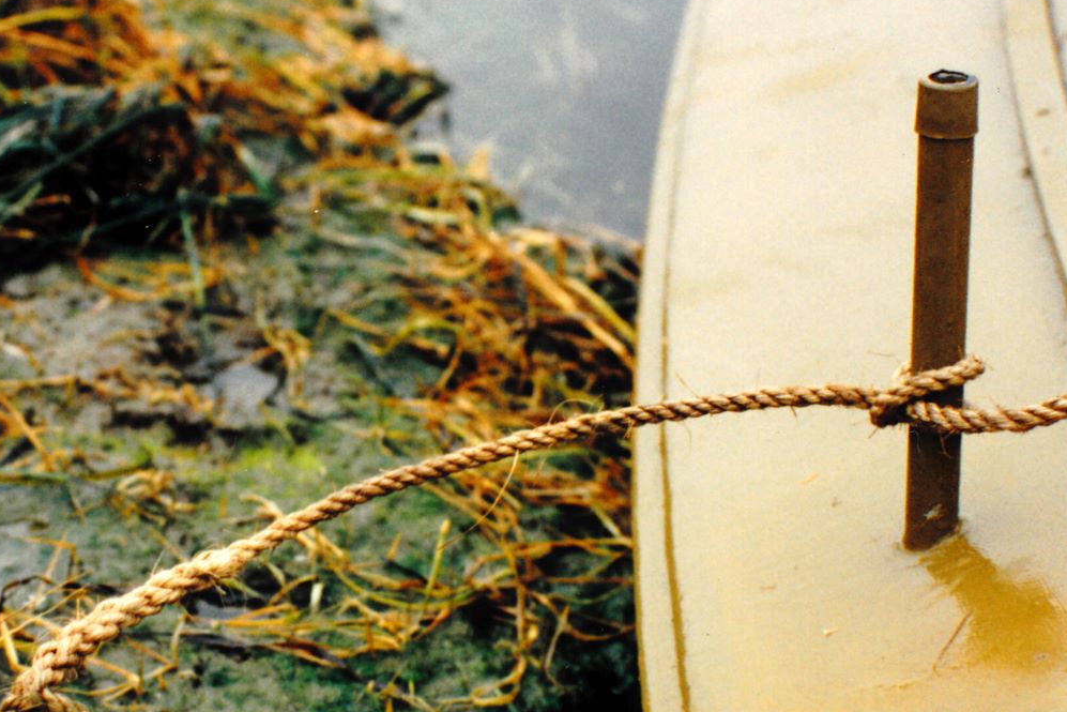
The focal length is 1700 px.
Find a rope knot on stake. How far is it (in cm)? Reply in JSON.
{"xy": [918, 391], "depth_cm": 102.9}
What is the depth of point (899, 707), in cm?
105.2
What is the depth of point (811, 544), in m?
1.169
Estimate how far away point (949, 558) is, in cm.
111.5
